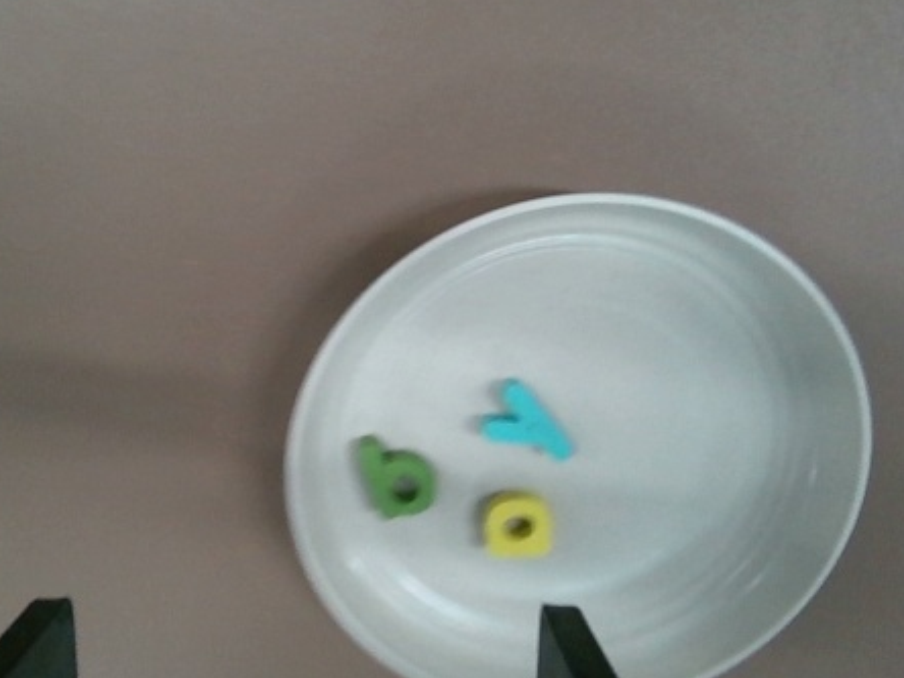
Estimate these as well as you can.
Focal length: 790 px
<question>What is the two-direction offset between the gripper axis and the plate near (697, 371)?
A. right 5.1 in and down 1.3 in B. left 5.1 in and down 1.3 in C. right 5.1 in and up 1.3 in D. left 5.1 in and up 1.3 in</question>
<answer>C</answer>
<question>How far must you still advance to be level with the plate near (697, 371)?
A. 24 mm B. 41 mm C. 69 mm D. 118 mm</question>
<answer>D</answer>
